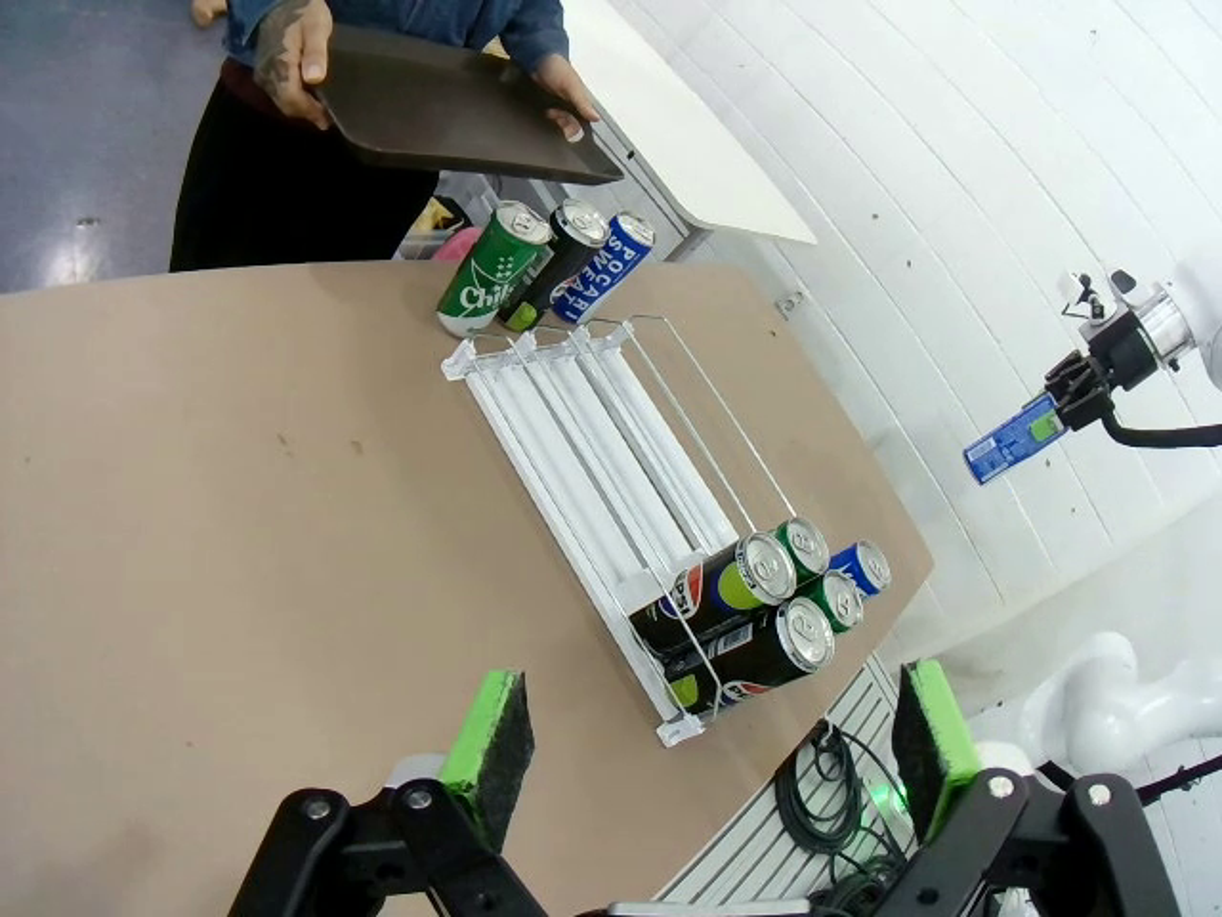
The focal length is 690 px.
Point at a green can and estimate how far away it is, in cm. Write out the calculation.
Pixel: (799, 535)
Edges: (791, 518), (818, 575)
Size in the image = sqrt((818 - 791)**2 + (575 - 518)**2) = 63 px
Actual size ~ 5.1 cm
Distance from the camera = focal length * actual size / size in the image = 690 * 5.1 / 63 = 55.9 cm
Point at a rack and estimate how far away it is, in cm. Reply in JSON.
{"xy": [621, 495], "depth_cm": 64.0}
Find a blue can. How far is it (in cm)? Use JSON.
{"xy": [860, 562], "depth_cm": 58.2}
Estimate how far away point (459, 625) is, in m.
0.478
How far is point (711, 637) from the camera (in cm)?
50.4
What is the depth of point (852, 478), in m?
0.975
